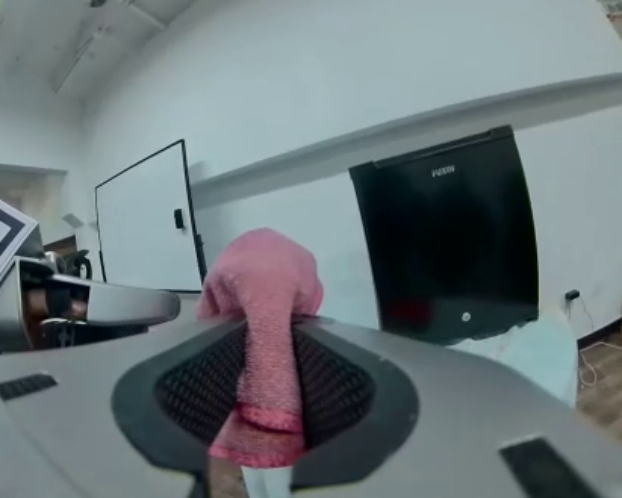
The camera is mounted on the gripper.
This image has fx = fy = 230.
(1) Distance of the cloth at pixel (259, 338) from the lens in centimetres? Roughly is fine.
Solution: 10
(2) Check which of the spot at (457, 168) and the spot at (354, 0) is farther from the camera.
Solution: spot at (354, 0)
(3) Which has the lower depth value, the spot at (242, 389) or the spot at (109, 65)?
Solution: spot at (242, 389)
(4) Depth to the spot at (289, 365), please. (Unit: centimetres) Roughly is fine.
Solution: 10
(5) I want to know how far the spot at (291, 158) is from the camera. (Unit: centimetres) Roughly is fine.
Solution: 116
